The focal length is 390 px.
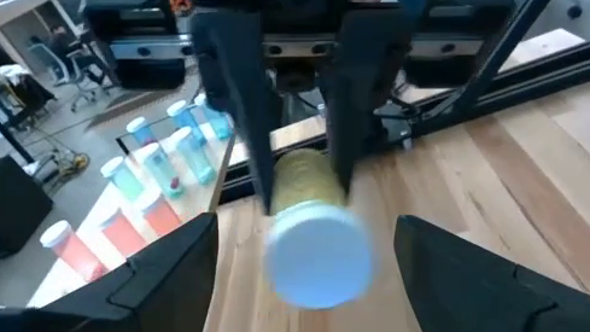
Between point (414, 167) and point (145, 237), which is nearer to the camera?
point (145, 237)

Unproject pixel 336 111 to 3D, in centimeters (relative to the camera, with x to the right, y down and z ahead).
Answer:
(1.6, -2.2, 15.6)

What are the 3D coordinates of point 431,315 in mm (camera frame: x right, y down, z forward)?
(31, 34, 89)

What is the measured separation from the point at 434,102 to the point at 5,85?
4697mm

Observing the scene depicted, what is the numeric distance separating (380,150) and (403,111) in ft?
0.238

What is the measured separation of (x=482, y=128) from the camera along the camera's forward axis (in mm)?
555

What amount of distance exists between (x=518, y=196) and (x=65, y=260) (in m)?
0.467

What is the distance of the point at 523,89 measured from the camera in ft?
1.825

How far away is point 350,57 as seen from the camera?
0.502 ft

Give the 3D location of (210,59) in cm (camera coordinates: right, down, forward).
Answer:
(-3.4, -4.3, 15.5)

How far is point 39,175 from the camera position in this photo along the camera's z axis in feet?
12.006

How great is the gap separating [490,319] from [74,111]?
5796 millimetres

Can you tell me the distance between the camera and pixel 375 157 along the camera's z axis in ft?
1.964

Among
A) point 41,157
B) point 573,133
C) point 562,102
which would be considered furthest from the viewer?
point 41,157

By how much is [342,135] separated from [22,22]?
5.538 metres

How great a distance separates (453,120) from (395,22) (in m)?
0.476

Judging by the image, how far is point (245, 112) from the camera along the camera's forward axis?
0.148 meters

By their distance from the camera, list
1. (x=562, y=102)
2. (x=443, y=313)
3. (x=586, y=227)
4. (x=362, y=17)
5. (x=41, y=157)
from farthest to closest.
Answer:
(x=41, y=157)
(x=562, y=102)
(x=586, y=227)
(x=362, y=17)
(x=443, y=313)

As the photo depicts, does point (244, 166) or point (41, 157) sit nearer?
point (244, 166)

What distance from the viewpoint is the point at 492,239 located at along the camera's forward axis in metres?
0.407

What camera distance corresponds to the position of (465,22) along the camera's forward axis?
6.49 inches

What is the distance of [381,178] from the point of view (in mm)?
553

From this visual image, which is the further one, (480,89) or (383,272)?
(480,89)
